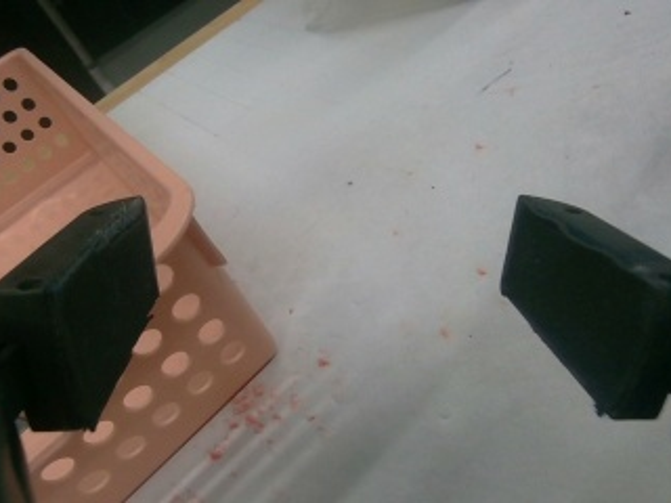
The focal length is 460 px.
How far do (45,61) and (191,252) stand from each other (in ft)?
5.330

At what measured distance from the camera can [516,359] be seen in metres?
0.152

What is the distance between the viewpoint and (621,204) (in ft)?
0.579

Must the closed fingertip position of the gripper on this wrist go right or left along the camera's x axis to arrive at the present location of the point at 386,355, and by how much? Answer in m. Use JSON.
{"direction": "right", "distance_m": 0.021}

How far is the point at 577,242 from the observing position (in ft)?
0.273

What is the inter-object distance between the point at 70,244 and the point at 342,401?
110 mm

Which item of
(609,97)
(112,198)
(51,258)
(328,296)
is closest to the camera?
(51,258)

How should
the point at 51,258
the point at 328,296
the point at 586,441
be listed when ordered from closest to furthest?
1. the point at 51,258
2. the point at 586,441
3. the point at 328,296

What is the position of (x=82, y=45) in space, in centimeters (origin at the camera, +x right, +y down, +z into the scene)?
(-80.5, -65.9, 139.3)

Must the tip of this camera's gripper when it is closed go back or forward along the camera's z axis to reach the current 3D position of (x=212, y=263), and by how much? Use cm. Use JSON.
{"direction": "forward", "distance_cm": 2.5}

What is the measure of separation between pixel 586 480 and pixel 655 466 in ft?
0.056

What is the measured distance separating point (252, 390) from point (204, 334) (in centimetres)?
4.0

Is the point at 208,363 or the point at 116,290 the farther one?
the point at 208,363

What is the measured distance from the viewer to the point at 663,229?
16.5 centimetres

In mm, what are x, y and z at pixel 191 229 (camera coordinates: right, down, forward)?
(-39, -6, 122)

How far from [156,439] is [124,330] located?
89mm

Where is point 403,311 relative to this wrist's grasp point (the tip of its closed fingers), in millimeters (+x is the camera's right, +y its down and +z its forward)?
(28, 27, 68)

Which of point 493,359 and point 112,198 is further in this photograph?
point 112,198

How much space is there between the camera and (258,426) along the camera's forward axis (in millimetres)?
163

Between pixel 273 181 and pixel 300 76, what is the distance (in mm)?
107

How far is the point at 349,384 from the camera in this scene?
163 millimetres

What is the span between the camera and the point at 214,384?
160mm

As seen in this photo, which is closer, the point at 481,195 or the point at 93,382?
the point at 93,382

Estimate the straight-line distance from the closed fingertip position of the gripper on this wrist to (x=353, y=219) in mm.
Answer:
107

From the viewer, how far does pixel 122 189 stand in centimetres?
29.1

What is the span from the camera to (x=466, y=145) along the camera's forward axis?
0.222 m

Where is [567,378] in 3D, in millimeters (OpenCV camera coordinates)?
(71, 39, 143)
